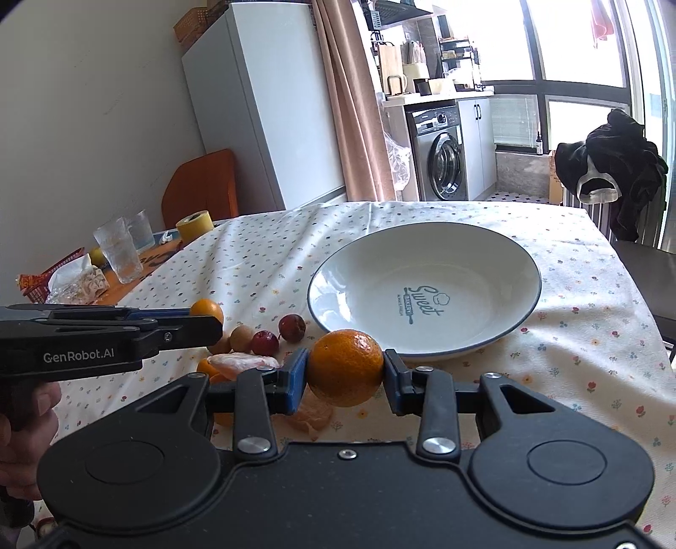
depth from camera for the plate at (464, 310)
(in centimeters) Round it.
26

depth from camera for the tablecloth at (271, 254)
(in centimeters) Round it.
47

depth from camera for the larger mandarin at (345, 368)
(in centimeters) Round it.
12

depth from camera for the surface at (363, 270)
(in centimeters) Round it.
33

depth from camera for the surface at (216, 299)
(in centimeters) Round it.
36

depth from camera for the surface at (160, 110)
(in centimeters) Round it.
110

